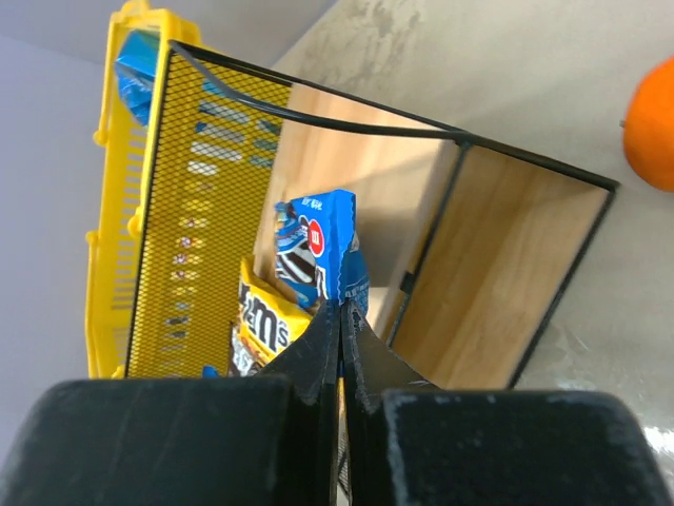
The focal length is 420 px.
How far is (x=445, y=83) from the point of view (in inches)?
15.26

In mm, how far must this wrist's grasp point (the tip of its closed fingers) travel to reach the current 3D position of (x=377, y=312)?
59

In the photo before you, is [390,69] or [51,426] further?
[390,69]

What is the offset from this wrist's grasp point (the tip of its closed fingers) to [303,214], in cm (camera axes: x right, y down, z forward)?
(-1.5, -3.6, 1.4)

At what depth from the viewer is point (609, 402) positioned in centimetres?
3.3

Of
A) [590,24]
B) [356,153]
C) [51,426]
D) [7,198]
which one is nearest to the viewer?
[51,426]

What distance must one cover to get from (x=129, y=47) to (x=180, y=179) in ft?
0.666

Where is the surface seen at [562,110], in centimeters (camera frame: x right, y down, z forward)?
(15.9, -10.9, 30.1)

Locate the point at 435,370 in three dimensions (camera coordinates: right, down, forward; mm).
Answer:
(80, 99, 369)

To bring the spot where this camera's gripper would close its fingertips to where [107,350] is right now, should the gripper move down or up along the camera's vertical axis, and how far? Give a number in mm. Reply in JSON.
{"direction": "down", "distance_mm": 110}

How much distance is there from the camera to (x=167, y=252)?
334mm

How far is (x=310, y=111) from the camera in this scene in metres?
0.263

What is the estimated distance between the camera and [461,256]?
0.350 metres

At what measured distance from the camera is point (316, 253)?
0.495 ft

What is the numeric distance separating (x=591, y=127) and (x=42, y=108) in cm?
72.5

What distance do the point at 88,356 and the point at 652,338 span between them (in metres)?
0.633

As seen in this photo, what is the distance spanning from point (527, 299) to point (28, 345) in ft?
2.144

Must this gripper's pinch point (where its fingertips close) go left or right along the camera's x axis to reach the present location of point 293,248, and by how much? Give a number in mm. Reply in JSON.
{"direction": "left", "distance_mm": 24}

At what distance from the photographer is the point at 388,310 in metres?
0.206

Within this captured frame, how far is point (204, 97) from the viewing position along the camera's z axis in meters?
0.300

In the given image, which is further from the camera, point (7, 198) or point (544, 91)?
point (7, 198)

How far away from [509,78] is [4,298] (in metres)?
0.684

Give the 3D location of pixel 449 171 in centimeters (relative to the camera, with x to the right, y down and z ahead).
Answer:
(4.6, -3.9, 18.2)

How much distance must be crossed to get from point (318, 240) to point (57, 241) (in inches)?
24.75

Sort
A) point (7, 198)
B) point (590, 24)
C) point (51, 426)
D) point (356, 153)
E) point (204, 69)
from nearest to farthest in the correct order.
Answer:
point (51, 426), point (204, 69), point (356, 153), point (590, 24), point (7, 198)

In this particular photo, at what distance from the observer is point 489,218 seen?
330 millimetres
